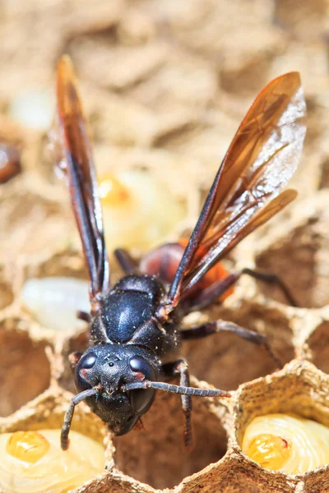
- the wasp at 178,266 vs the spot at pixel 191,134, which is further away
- The spot at pixel 191,134
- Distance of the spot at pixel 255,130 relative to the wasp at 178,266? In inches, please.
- Roughly 0.4 inches
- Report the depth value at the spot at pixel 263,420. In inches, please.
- Roughly 2.4 inches
